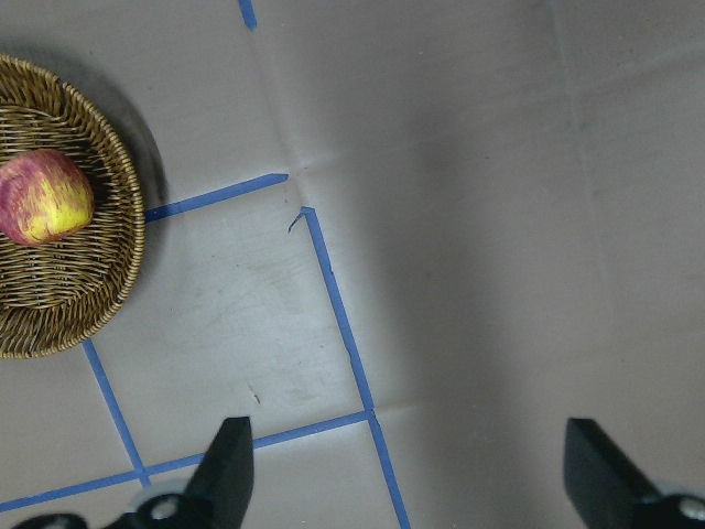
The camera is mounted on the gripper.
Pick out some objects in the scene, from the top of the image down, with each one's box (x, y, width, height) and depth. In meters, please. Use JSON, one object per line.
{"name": "wicker basket", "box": [0, 54, 144, 304], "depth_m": 0.467}
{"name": "red and yellow apple", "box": [0, 149, 94, 97], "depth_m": 0.388}
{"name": "blue tape", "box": [145, 174, 143, 49], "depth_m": 0.447}
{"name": "blue tape", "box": [83, 339, 67, 147], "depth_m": 0.492}
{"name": "blue tape", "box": [368, 411, 43, 118], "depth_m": 0.507}
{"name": "blue tape", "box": [253, 411, 114, 38], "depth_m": 0.501}
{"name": "blue tape", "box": [145, 454, 59, 22], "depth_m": 0.510}
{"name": "blue tape", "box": [0, 472, 139, 40], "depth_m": 0.523}

